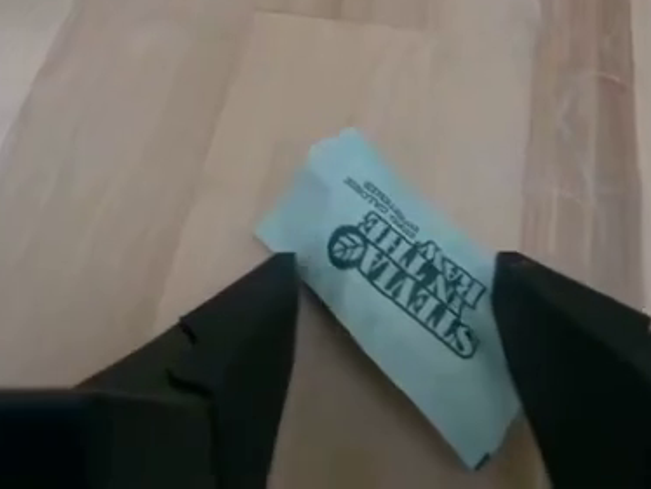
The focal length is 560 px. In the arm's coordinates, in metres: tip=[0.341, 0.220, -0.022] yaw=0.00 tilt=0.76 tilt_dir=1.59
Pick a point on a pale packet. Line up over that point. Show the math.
Pale packet: pixel (406, 289)
Going straight down, the gripper lands at: (393, 273)
Error right in the picture: about 0.001 m
Error up in the picture: about -0.006 m
Picture right, in the arm's axes = (cos(yaw), sin(yaw)) = (cos(0.00), sin(0.00)) = (1.000, 0.000)
Picture up, in the arm's axes = (-sin(yaw), cos(yaw)) = (0.000, 1.000)
Move = error right * picture right + error up * picture up = 0.001 * (1.000, 0.000) + (-0.006) * (0.000, 1.000) = (0.001, -0.006) m
Target = tip + move = (0.341, 0.220) + (0.001, -0.006) = (0.342, 0.214) m
Length of the move = sqrt(0.001^2 + (-0.006)^2) = 0.006 m
Already lined up (within 0.02 m)? 0.006 < 0.02, so yes
